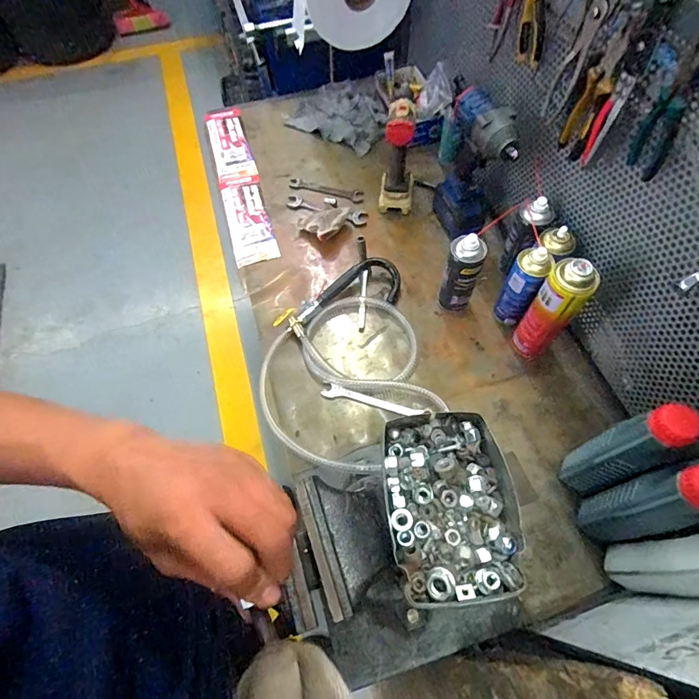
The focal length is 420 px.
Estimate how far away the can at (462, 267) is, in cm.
79.5
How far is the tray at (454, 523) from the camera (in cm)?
46.0
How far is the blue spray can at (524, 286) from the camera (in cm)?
78.5
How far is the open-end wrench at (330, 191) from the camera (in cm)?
105.6
